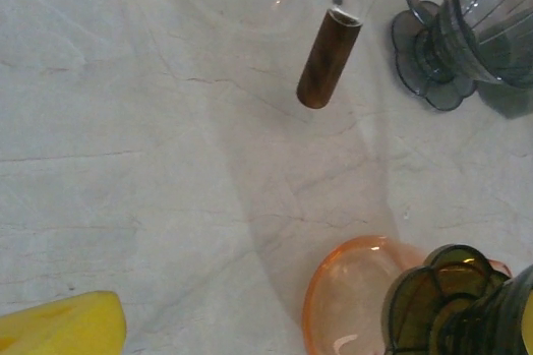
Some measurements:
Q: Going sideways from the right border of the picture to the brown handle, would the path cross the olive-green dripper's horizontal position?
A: yes
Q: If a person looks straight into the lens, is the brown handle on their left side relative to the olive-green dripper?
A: no
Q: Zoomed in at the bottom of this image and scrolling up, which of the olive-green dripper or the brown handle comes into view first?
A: the olive-green dripper
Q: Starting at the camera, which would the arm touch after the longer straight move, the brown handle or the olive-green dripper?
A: the brown handle
